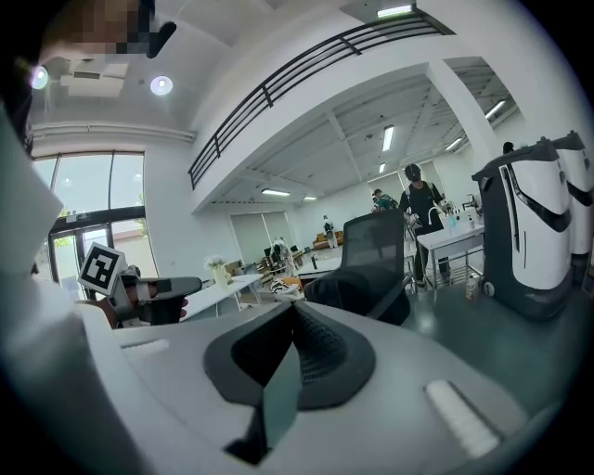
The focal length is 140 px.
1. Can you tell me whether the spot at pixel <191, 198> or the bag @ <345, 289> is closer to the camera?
The bag @ <345, 289>.
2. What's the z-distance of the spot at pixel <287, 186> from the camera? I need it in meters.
4.759 m.
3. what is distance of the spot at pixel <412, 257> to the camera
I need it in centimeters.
121.0 cm.
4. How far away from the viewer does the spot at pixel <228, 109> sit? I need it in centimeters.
246.4 cm.
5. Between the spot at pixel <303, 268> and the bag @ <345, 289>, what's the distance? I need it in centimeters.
157.6 cm.
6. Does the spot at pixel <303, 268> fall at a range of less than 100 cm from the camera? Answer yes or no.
No.
